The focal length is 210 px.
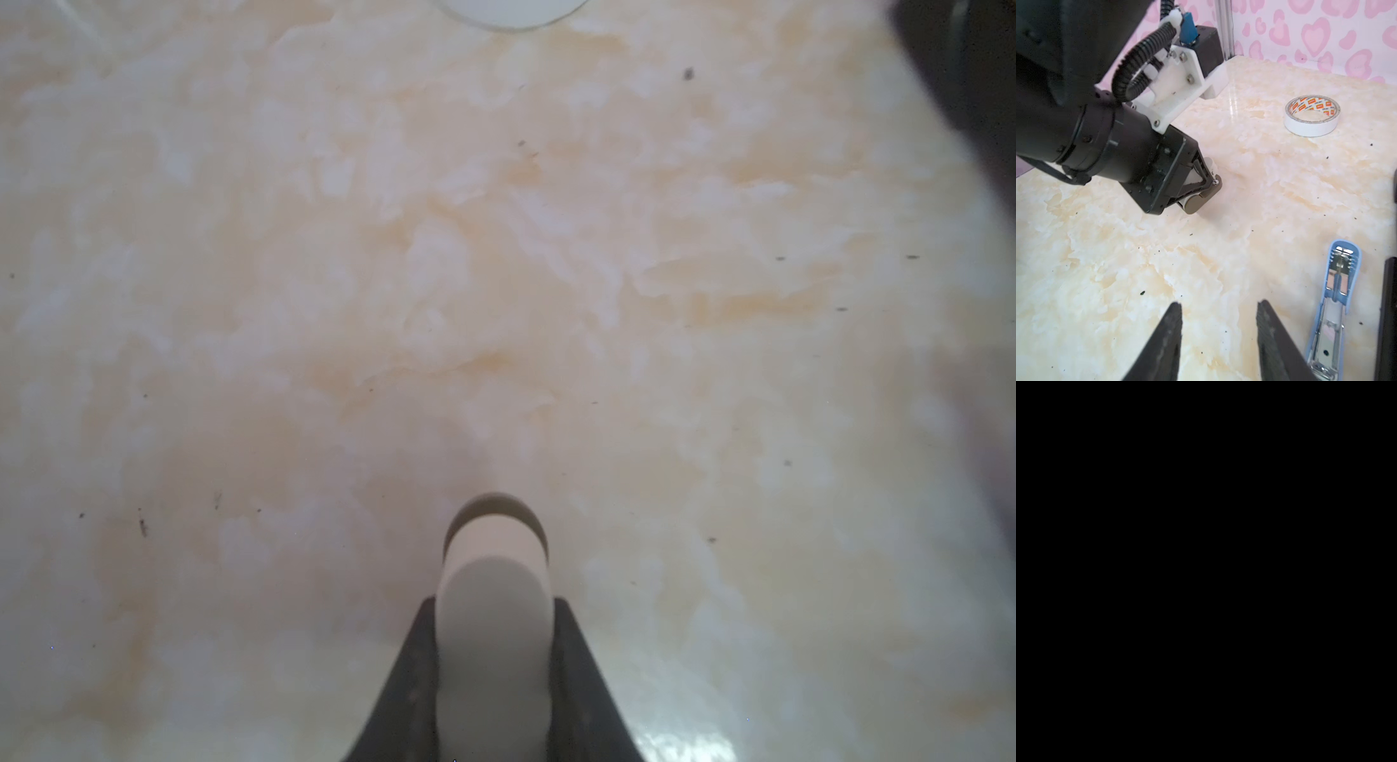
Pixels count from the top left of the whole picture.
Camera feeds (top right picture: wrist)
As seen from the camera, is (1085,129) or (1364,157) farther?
(1364,157)

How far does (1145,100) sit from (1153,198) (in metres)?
0.079

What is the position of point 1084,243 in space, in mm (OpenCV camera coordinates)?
(-169, 70, 305)

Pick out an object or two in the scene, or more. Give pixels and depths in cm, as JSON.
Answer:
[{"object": "smaller light-blue stapler", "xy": [1334, 303], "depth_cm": 18.4}]

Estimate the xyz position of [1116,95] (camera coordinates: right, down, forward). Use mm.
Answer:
(-59, -58, 144)

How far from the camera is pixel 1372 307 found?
190 millimetres

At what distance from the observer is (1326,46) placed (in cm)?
49.4

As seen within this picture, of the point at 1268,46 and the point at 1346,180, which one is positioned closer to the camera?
the point at 1346,180

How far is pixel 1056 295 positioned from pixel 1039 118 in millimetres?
231

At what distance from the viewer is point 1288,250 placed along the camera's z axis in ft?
0.786

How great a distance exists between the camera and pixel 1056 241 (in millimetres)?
319

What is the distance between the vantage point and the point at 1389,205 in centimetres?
24.8

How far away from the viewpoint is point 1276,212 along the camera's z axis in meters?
0.275

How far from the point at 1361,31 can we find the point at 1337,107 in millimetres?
218

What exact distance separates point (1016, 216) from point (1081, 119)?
0.347m

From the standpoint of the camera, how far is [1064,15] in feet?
0.279

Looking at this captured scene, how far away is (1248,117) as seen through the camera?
42.9cm
